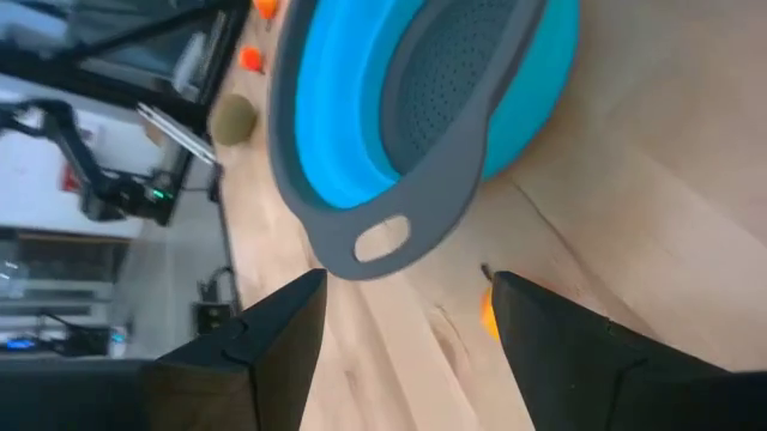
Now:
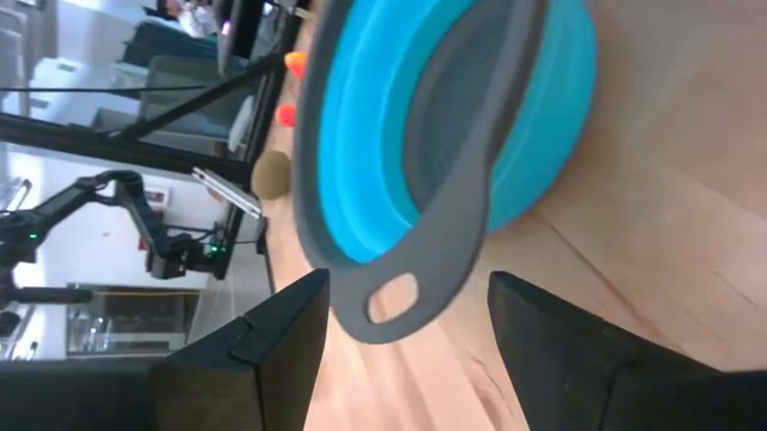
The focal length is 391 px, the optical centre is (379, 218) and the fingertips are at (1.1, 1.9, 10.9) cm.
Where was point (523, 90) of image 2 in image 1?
[520, 59]
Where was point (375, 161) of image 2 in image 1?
[353, 113]
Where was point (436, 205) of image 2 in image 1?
[433, 155]
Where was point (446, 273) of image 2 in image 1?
[439, 216]
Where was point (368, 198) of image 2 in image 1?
[344, 149]
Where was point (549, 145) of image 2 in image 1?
[529, 112]
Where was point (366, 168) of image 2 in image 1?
[343, 119]
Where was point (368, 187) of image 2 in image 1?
[345, 139]
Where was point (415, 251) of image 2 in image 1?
[408, 196]
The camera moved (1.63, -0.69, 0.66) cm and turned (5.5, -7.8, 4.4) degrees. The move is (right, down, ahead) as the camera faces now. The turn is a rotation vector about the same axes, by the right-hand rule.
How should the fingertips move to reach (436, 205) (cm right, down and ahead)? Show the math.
Same point in image 1: (433, 155)
Lens distortion: small
With the camera's turn undone = (433, 155) rotated by (-5.5, 7.8, -4.4) degrees = (484, 186)
Parallax in x = 484 - 436 = 48 px
Pixels from centre = 484 - 379 = 105 px
Depth = (focal length × move right - pixels from centre × move ahead) / parallax = (391 × 1.63 - 105 × 0.66) / 48 = (637.33 - 69.3) / 48 = 568.03 / 48 = 11.8 cm
Right of the camera = (x - centre x) × depth / focal length = (436 - 379) × 11.8 / 391 = 1.7 cm
Down from the camera = (y - centre y) × depth / focal length = (205 - 218) × 11.8 / 391 = -0.4 cm
Offset = (right, down, depth) - fingertips = (1.7, -0.4, 11.8) - (1.1, 1.9, 10.9) = (0.6, -2.3, 0.9) cm
Between the fingers? no
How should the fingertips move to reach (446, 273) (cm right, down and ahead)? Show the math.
Same point in image 1: (439, 216)
Lens distortion: small
With the camera's turn undone = (439, 216) rotated by (-5.5, 7.8, -4.4) degrees = (496, 247)
Parallax in x = 496 - 446 = 50 px
Pixels from centre = 496 - 379 = 117 px
Depth = (focal length × move right - pixels from centre × move ahead) / parallax = (391 × 1.63 - 117 × 0.66) / 50 = (637.33 - 77.22) / 50 = 560.11 / 50 = 11.2 cm
Right of the camera = (x - centre x) × depth / focal length = (446 - 379) × 11.2 / 391 = 1.9 cm
Down from the camera = (y - centre y) × depth / focal length = (273 - 218) × 11.2 / 391 = 1.6 cm
Offset = (right, down, depth) - fingertips = (1.9, 1.6, 11.2) - (1.1, 1.9, 10.9) = (0.8, -0.3, 0.3) cm
Between the fingers? yes
